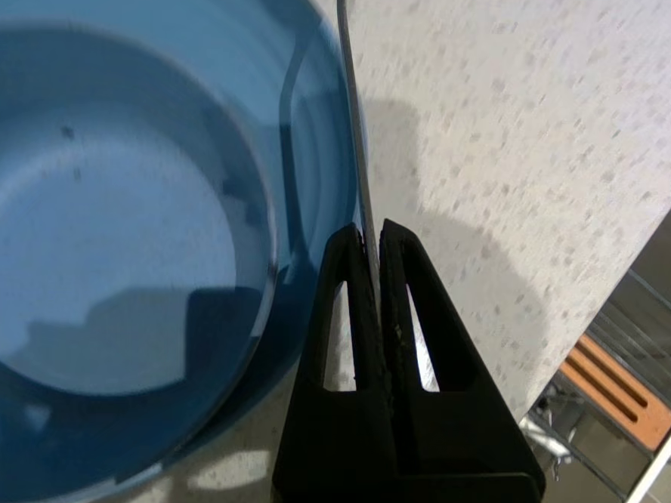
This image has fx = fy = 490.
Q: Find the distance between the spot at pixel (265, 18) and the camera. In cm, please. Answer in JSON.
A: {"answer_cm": 17.0}
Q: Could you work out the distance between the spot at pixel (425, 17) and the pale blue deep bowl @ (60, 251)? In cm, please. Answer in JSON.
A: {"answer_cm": 16.5}
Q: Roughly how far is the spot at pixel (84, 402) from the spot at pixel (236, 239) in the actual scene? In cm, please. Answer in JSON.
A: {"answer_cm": 7.3}
